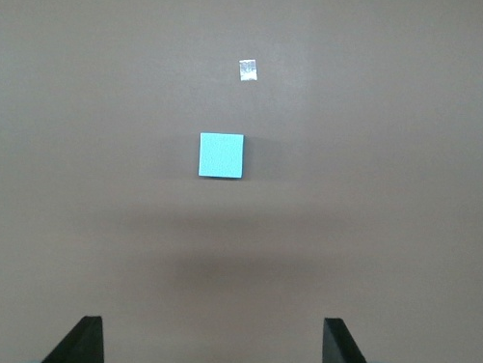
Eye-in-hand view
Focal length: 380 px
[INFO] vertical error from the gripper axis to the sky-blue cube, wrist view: 3 inches up.
